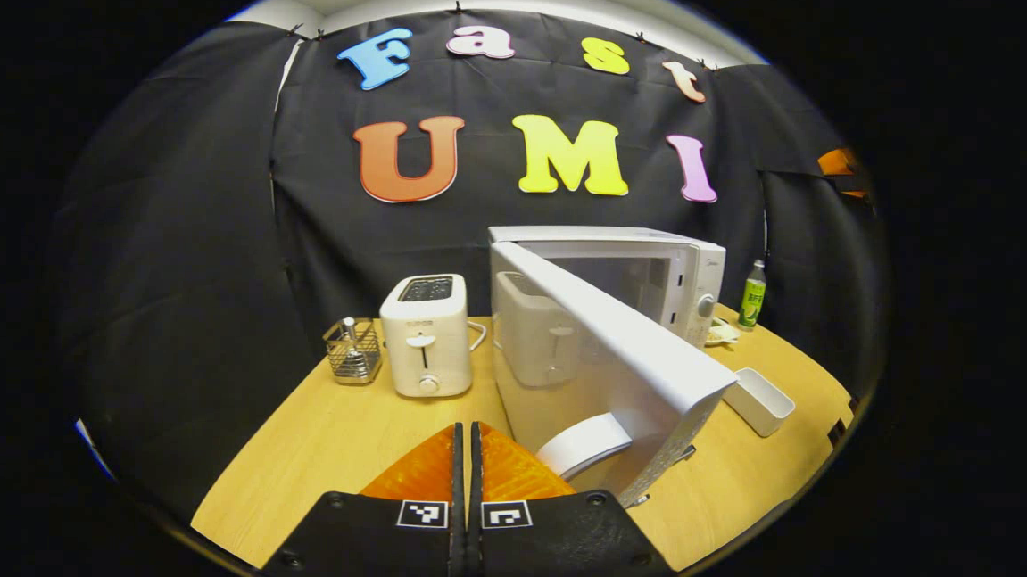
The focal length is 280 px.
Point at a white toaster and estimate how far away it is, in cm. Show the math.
Pixel: (424, 315)
Opposite edges: (384, 339), (467, 333)
Span in the image = √((467 - 384)² + (339 - 333)²) = 83 px
Physical span ≈ 11.2 cm
Distance = focal length · physical span / span in the image = 280 · 11.2 / 83 = 37.8 cm
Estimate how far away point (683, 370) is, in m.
0.08
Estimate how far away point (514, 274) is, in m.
0.26
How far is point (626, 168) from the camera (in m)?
0.70
